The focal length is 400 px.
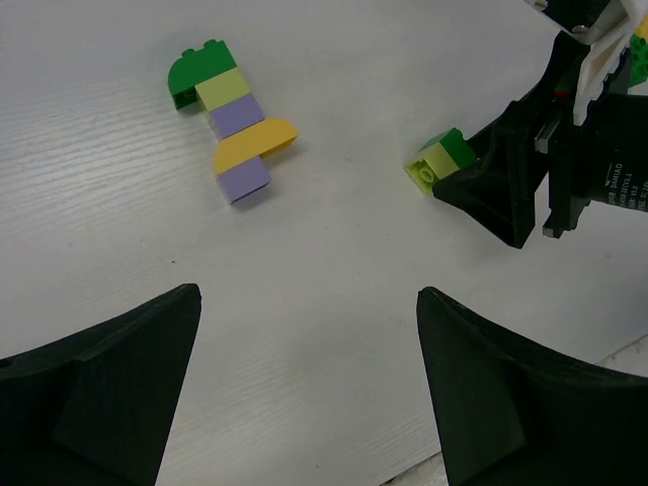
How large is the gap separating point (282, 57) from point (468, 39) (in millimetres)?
164

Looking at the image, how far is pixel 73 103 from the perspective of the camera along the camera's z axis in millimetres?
261

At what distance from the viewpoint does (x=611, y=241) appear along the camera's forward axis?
0.379m

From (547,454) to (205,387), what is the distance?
0.262 meters

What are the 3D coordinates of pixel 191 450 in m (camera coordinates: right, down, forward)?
(-0.093, 0.146, 0.285)

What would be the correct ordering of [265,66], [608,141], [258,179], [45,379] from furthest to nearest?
[265,66], [258,179], [608,141], [45,379]

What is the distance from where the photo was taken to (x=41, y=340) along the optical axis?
0.259 m

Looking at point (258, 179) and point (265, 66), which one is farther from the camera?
point (265, 66)

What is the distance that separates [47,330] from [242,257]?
5.39 inches

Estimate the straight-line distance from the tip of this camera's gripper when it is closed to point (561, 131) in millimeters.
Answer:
149

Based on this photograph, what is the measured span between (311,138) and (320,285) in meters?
0.113

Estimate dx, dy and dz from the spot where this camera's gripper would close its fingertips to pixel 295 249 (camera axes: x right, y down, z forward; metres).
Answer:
(-0.013, -0.016, 0.152)

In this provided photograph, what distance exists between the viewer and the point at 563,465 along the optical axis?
6.2 centimetres

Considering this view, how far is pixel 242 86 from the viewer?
0.847 feet

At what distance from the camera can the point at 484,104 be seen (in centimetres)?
34.1

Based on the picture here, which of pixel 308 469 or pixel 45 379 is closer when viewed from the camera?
pixel 45 379

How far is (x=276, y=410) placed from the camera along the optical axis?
11.81 inches

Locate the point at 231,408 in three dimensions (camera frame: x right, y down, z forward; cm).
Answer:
(-6.6, 11.8, 29.1)

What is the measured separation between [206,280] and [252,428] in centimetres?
11.7

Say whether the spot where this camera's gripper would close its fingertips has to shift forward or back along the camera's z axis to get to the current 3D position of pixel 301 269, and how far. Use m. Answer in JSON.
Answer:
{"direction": "forward", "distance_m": 0.153}

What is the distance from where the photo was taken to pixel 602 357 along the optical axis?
0.379 m

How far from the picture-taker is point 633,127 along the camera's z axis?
7.35 inches

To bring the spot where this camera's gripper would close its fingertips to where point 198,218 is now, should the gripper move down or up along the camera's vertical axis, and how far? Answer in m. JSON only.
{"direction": "up", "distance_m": 0.039}

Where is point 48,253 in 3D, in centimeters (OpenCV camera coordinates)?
(-18.0, 0.3, 25.9)

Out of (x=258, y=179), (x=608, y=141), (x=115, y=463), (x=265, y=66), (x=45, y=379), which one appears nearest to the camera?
(x=45, y=379)

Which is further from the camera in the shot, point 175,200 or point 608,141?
point 175,200

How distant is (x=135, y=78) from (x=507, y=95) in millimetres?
304
